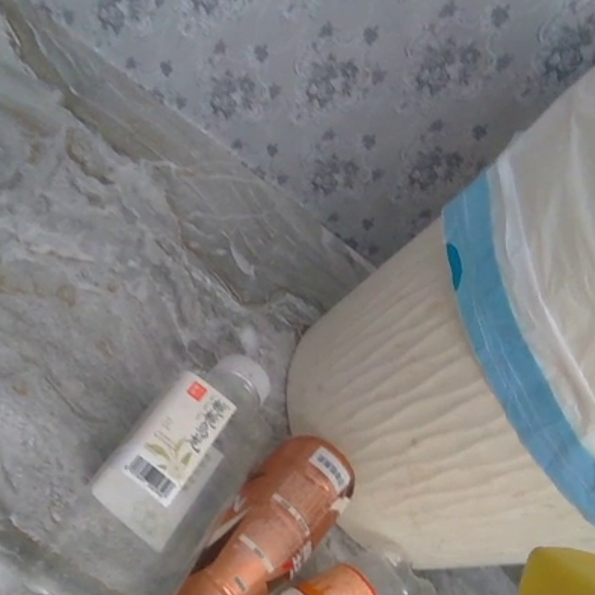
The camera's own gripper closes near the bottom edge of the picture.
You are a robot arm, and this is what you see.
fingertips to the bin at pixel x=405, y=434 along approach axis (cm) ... 22
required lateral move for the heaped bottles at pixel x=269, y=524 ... right
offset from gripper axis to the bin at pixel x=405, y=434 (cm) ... right: 11 / down: 11
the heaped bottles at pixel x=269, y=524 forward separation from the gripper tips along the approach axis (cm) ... 19
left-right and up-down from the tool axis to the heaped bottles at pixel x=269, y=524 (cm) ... right: 3 / down: 15
